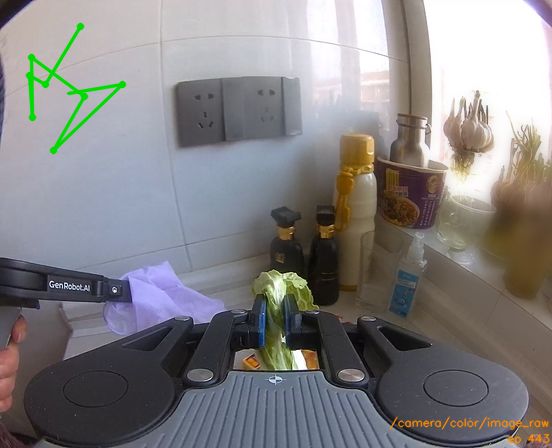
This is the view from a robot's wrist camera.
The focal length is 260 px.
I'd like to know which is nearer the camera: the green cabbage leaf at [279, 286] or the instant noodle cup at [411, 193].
the green cabbage leaf
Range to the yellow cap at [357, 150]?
~32.7 centimeters
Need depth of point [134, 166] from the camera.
~29.6 centimeters
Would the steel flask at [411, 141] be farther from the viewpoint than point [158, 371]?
yes
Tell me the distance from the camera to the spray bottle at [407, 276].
~32.1 centimeters
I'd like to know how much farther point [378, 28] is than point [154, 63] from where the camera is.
~7.7 centimeters
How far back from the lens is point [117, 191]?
~29.9 centimeters
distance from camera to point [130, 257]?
~34.3 centimeters
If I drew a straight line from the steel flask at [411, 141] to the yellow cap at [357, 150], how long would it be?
~12.5 centimeters
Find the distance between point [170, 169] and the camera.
~31.8 centimeters
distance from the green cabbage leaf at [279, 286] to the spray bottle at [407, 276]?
~25.9 centimeters
